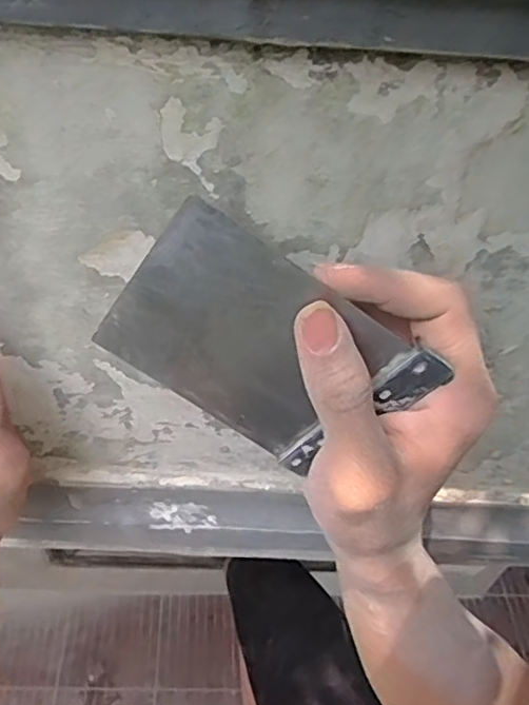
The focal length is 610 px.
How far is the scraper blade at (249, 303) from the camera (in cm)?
22.0
